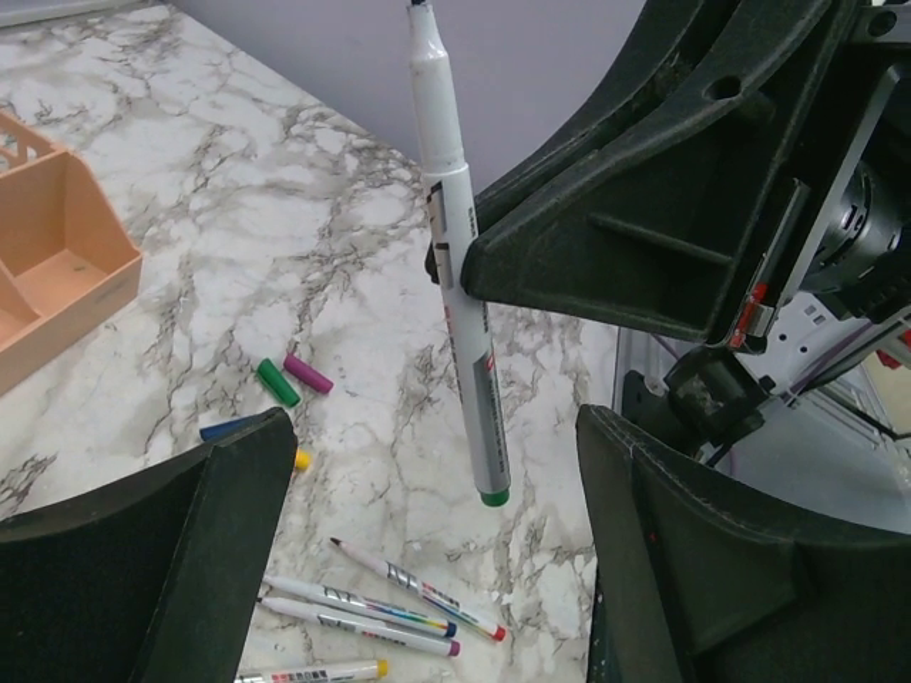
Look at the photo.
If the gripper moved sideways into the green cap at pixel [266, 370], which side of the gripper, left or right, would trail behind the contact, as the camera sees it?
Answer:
Right
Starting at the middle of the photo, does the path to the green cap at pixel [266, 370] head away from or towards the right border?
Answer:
Away from
